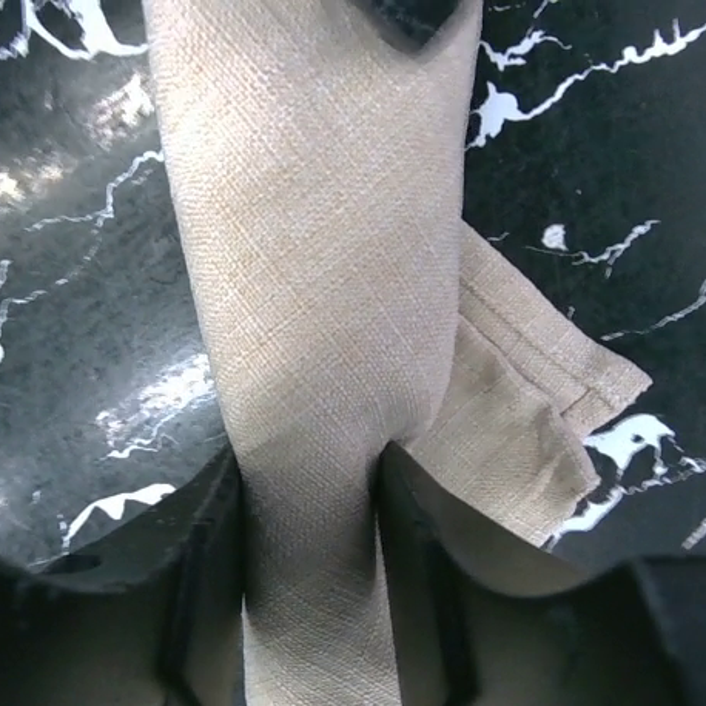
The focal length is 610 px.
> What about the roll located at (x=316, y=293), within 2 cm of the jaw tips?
nope
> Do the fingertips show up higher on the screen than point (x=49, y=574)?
yep
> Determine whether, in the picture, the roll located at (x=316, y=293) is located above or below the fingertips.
above
